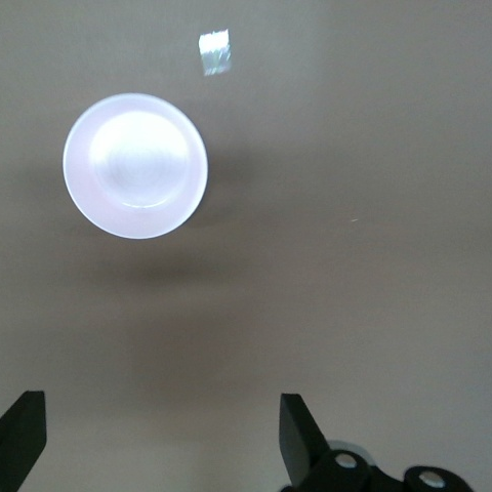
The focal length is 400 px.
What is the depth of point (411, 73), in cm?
36.0
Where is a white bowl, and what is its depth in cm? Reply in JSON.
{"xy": [135, 156], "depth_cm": 37.6}
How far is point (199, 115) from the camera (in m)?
0.37
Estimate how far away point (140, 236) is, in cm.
38.4
